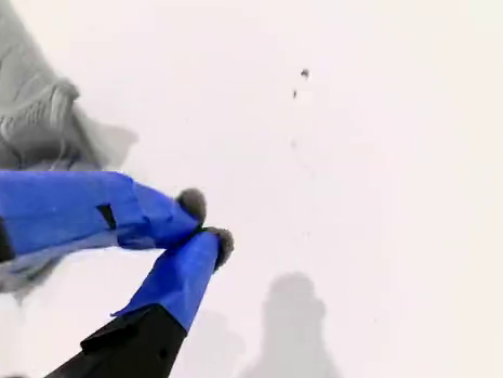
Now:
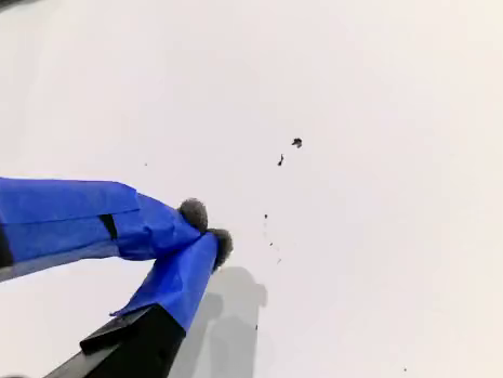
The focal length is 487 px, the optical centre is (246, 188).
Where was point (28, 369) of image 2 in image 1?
hidden
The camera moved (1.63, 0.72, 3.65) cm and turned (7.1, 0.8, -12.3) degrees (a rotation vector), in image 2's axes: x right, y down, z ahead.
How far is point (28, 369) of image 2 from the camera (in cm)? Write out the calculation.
Match in image 1: hidden, so can't triangulate
Estimated depth ≈ 18.3 cm
